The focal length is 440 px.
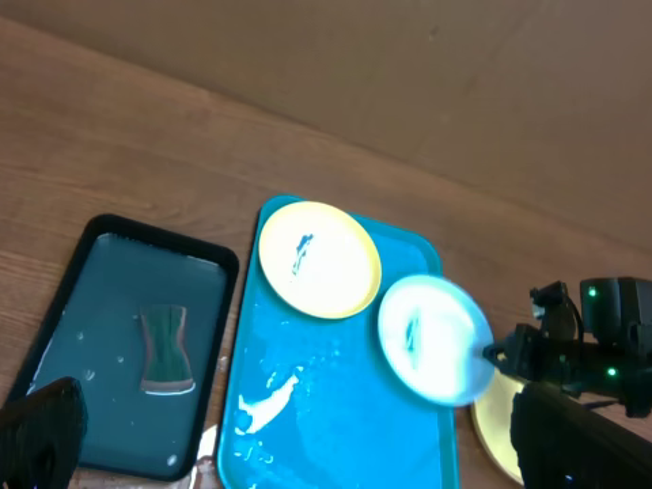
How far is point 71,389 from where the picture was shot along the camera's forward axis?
88 mm

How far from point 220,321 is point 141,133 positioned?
0.307 m

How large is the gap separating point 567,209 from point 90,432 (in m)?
0.912

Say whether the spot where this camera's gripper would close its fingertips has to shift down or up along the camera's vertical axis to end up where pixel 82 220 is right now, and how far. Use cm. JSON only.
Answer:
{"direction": "up", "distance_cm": 6.4}

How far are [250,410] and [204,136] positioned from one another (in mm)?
410

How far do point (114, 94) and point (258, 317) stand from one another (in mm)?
403

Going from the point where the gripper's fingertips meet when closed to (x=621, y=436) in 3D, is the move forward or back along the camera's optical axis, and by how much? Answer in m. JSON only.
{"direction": "back", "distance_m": 0.024}

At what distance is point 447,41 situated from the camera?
0.640 metres

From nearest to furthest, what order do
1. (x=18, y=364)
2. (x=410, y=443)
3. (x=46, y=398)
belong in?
(x=46, y=398)
(x=18, y=364)
(x=410, y=443)

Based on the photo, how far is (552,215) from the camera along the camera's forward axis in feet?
3.058

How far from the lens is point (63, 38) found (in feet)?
2.156

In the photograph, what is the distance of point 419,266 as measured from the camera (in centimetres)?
71.4

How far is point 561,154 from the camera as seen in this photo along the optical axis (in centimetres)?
79.8

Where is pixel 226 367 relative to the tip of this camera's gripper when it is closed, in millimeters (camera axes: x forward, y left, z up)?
(422, 112, -112)

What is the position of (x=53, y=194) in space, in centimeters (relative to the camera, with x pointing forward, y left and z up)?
(53.4, 34.4, 6.2)

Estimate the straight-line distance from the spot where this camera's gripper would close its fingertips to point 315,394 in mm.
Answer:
477

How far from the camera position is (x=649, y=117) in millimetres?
724

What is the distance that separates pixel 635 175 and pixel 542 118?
0.792ft

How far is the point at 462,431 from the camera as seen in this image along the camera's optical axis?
1.986 feet

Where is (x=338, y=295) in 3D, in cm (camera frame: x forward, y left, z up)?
(62.6, -1.7, -7.2)

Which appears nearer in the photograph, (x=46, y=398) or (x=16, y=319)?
(x=46, y=398)

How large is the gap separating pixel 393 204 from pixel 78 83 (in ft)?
1.731

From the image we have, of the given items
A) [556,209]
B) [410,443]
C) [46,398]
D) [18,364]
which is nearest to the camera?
[46,398]

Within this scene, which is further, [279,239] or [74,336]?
[279,239]

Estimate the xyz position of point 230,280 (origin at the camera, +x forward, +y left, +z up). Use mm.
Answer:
(568, 125, -47)

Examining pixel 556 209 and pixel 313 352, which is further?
pixel 556 209

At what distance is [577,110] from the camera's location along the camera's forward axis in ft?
2.368
